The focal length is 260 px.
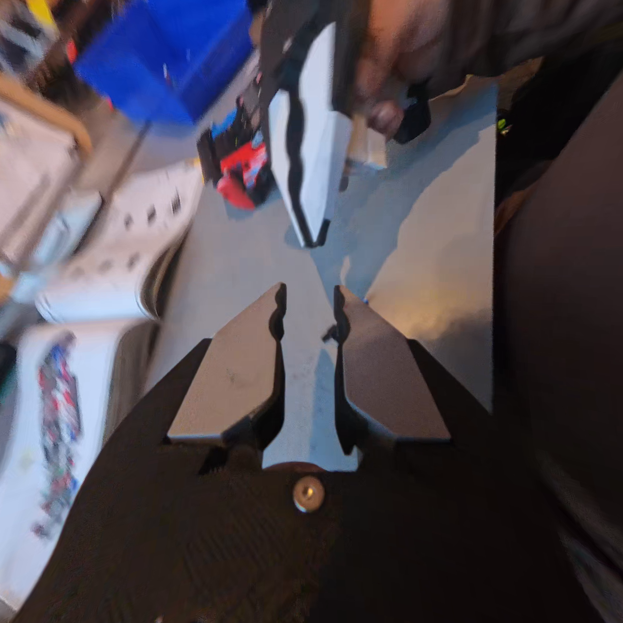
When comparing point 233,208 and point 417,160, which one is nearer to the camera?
point 417,160

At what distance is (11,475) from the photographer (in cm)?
29.3

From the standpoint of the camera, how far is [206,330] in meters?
0.268

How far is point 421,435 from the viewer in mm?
64

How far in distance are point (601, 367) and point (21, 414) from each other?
52.7cm

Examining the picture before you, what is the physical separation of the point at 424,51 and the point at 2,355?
64.2 cm

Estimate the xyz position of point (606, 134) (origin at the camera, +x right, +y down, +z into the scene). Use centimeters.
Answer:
(15.0, -9.0, 13.3)

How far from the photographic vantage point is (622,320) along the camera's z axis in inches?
4.56

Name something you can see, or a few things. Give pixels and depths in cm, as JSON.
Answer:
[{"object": "grey table", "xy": [236, 256], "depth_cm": 29.0}, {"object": "red car model", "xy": [242, 175], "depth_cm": 28.2}, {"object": "blue bin", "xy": [162, 57], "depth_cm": 57.3}]

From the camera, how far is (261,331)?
0.318 feet

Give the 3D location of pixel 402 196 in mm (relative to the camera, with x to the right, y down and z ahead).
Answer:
(81, -103, 234)

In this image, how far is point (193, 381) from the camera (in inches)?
3.06

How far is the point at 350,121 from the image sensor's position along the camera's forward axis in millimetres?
133

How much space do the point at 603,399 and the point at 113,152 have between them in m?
0.792

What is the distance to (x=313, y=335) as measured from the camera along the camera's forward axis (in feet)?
0.718

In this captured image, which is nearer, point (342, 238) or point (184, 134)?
point (342, 238)

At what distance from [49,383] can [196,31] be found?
0.672 meters
